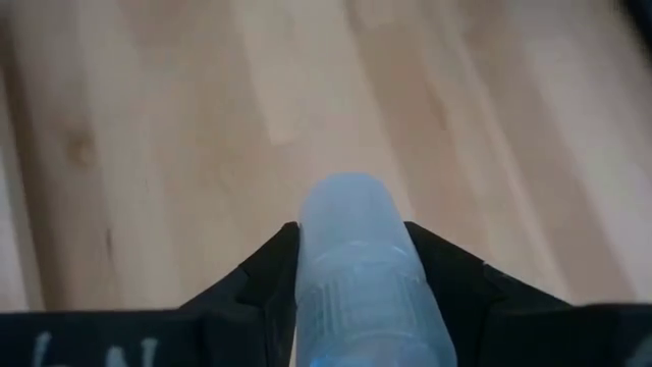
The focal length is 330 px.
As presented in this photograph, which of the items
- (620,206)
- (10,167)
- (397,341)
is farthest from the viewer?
(620,206)

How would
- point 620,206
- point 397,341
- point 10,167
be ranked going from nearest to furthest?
1. point 397,341
2. point 10,167
3. point 620,206

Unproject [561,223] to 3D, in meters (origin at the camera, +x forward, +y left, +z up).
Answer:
(0.260, -0.188, -0.033)

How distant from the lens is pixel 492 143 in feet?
0.900

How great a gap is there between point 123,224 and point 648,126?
45.0cm

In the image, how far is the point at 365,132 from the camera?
0.278m

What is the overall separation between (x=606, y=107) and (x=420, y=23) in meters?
0.178

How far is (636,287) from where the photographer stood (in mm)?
250

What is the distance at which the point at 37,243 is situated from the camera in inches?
10.26

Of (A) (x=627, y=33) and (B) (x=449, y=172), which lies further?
(A) (x=627, y=33)

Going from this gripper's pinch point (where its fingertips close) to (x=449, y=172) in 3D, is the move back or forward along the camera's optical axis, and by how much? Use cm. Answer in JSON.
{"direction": "forward", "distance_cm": 16.1}

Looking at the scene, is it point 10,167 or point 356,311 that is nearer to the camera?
point 356,311

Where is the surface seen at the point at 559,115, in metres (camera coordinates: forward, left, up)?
(0.278, -0.199, 0.058)

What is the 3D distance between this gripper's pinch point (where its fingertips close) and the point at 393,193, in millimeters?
164

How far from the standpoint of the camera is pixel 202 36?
299mm

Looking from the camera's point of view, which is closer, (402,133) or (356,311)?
(356,311)

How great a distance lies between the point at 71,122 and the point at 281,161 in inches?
7.53

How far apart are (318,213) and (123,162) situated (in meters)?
0.249

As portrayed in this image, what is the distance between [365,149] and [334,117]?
0.038 m

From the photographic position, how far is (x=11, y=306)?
0.694 ft

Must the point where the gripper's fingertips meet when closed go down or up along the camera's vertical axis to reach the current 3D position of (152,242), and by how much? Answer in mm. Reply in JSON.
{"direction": "down", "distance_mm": 30}

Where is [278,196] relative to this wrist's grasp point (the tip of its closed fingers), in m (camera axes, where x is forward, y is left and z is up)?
(0.160, 0.052, 0.008)

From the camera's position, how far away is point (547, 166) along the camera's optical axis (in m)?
0.270

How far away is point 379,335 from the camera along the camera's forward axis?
0.206ft

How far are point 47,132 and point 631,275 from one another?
49.9 centimetres

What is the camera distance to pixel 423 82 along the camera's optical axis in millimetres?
286

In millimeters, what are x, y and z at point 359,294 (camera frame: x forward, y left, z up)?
(70, -6, -24)
